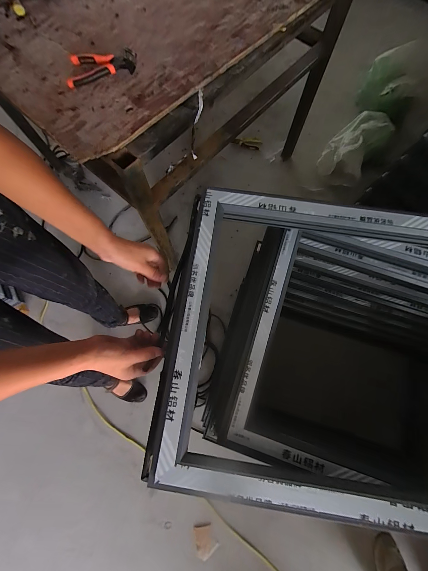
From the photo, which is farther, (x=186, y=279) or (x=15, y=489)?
(x=15, y=489)

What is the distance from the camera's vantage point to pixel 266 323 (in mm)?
473

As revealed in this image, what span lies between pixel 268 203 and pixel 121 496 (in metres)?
1.249

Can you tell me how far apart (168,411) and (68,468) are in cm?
106.2

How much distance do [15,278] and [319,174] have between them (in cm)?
143.2

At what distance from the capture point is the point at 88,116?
55.6 centimetres

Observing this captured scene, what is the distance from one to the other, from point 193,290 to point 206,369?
0.768m

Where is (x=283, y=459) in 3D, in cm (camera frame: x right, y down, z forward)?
(11.8, 29.4, 40.9)

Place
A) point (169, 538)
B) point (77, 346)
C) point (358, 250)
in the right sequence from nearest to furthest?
1. point (77, 346)
2. point (358, 250)
3. point (169, 538)

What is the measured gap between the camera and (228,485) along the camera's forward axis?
1.084 feet

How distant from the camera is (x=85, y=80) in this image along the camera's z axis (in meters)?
0.573

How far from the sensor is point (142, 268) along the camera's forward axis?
1.439ft

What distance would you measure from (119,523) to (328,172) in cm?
188.7

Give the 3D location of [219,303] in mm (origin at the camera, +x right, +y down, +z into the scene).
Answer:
(30, 88, 1210)

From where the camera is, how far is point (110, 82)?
1.895 ft

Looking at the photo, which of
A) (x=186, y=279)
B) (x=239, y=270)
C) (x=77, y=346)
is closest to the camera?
(x=77, y=346)

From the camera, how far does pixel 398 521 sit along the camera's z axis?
0.319 metres

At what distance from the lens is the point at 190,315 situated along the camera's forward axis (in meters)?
0.399

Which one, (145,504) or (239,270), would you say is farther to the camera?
(239,270)

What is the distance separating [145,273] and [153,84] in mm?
480

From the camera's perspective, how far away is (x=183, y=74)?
0.594 meters

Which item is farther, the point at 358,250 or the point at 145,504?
the point at 145,504

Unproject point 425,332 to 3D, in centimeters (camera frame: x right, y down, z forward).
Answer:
(73.1, 16.1, 84.0)
